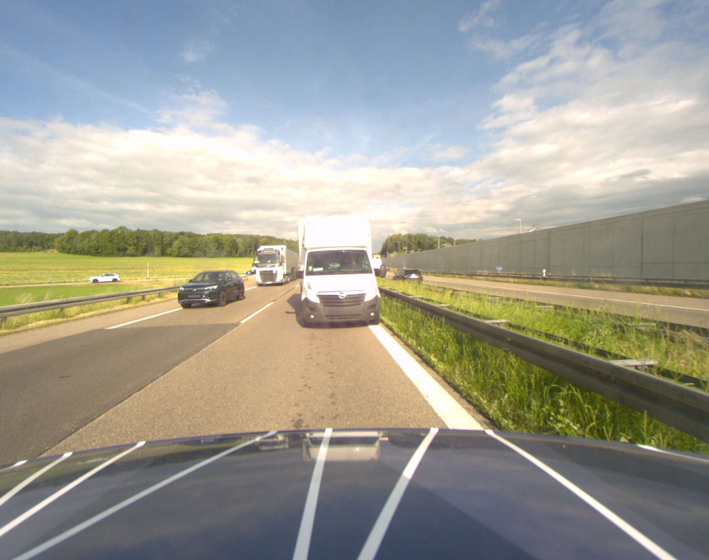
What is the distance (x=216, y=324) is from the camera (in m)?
9.65

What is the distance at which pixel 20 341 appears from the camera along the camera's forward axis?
7.59 metres

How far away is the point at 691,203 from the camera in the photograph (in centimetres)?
2307

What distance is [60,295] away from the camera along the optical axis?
34.8 m

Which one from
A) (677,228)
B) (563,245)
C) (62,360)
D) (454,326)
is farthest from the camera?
(563,245)

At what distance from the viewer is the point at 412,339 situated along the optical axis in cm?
628

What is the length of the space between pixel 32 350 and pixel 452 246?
62169mm

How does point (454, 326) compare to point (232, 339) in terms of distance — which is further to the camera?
point (232, 339)

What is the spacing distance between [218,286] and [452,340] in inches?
428

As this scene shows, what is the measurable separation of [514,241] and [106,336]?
45.0m

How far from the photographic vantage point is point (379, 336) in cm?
757

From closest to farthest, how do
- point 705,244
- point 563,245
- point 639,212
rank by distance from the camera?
point 705,244, point 639,212, point 563,245

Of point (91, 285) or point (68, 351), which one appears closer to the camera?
point (68, 351)

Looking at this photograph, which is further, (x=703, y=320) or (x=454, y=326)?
(x=703, y=320)

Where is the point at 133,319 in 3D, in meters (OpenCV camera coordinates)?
(-8.21, 1.48, 10.93)

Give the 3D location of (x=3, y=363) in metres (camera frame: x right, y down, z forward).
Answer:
(-7.07, 1.68, 5.73)

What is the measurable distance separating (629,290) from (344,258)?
20.5m

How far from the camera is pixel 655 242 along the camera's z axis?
83.6 ft

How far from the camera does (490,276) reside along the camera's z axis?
36.9m

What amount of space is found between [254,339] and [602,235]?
111ft

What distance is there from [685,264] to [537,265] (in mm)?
15252

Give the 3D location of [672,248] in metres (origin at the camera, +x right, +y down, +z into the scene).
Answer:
(22.58, -2.28, 24.33)

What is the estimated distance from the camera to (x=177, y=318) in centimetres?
1101
